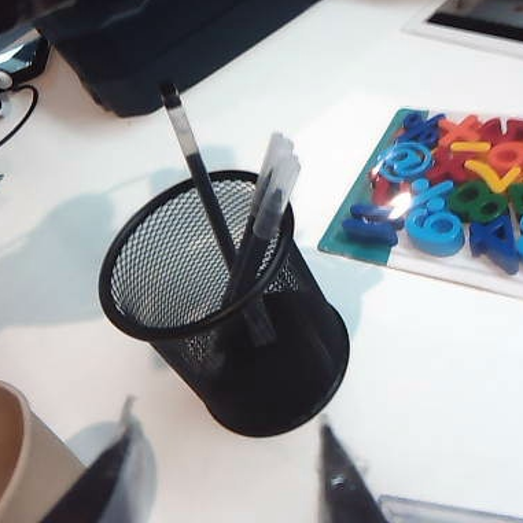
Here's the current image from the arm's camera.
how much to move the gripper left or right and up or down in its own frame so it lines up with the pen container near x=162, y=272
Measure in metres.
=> Shift 0.054 m to the left and 0.110 m down.
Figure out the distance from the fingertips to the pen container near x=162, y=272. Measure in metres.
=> Around 0.214 m to the pen container near x=162, y=272.
